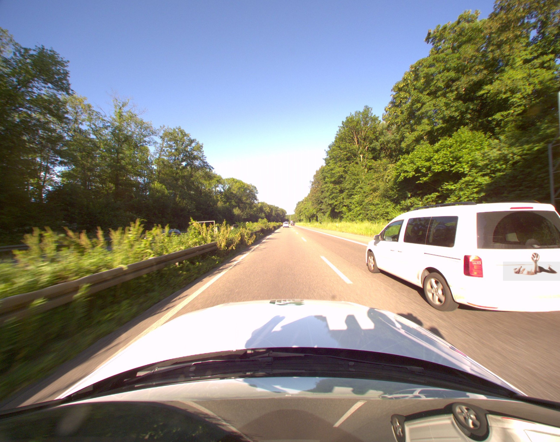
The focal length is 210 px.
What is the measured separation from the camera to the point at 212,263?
7491 mm

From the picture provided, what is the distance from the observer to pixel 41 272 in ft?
9.52

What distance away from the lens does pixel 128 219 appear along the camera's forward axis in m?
25.9

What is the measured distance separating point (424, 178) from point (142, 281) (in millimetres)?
19918

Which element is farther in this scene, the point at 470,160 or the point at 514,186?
the point at 470,160

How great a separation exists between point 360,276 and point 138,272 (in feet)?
17.8

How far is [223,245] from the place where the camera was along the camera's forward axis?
9.21m

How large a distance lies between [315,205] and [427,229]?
245 ft

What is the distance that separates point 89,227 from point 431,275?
93.7ft

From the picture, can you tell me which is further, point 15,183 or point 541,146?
point 15,183

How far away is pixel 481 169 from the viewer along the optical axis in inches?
513

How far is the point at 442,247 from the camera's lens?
341 centimetres

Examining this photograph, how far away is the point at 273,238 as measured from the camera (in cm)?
2157

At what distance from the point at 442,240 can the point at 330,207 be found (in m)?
46.2

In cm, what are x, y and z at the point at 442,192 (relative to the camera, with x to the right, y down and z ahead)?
(1335, -225, 1769)

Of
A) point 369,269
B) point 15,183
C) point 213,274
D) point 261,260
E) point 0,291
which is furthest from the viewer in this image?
point 15,183

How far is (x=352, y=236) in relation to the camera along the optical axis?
22.2 m

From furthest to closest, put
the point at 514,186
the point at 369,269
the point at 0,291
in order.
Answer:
the point at 514,186 > the point at 369,269 > the point at 0,291

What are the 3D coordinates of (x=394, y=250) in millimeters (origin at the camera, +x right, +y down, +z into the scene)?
(2605, 700, 4919)

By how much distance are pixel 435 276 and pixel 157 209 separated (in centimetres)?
3526

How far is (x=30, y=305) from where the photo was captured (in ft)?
8.29

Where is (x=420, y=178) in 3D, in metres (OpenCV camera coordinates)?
(12.35, -3.65, 18.90)

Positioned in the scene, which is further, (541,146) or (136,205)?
(136,205)
